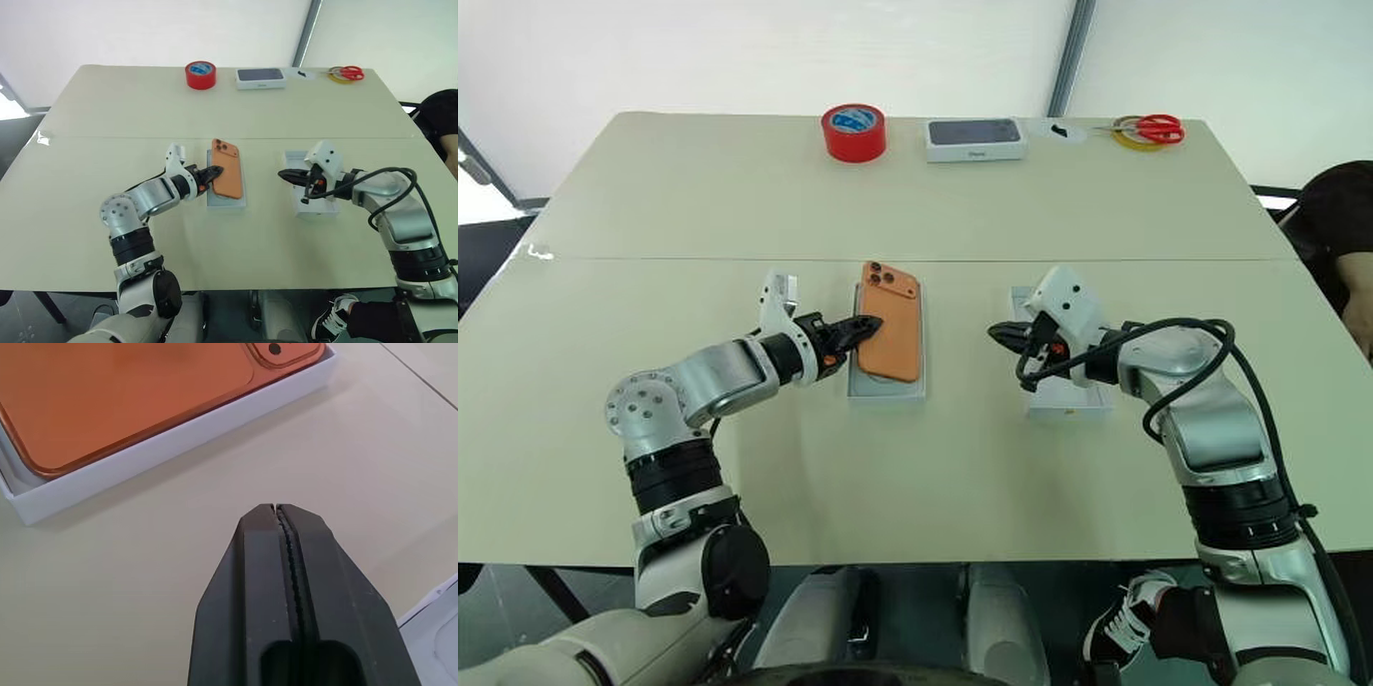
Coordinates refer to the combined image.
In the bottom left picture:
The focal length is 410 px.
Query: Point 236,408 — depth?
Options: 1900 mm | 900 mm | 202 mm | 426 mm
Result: 202 mm
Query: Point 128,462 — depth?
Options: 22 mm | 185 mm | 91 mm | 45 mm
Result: 185 mm
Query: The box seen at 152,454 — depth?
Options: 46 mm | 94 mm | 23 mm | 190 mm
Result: 190 mm
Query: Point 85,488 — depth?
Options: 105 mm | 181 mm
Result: 181 mm
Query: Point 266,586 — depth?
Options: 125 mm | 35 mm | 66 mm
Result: 66 mm
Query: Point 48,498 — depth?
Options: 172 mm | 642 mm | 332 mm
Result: 172 mm
